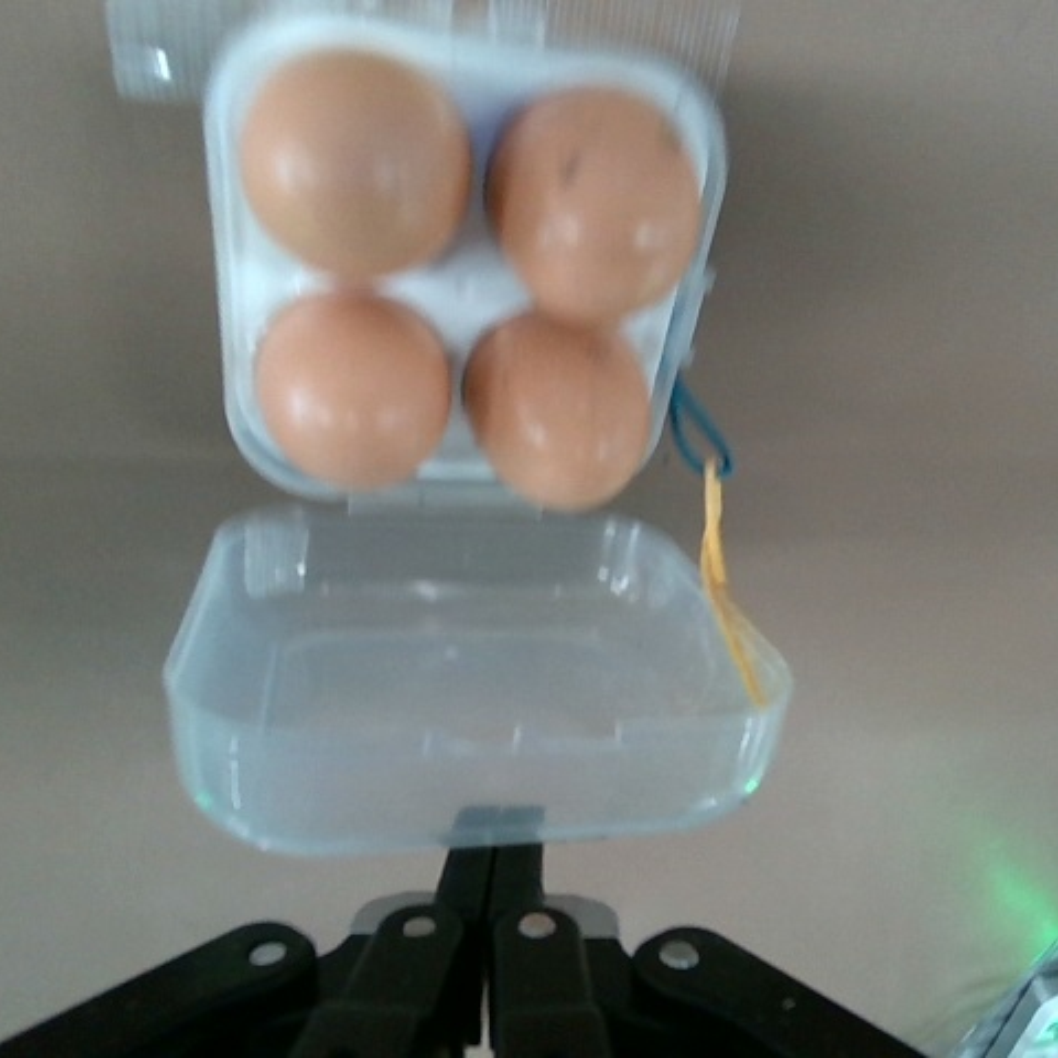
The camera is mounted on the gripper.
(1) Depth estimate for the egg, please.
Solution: 16.6 cm.
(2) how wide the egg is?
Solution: 4.2 cm.
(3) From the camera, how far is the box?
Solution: 19.0 cm.
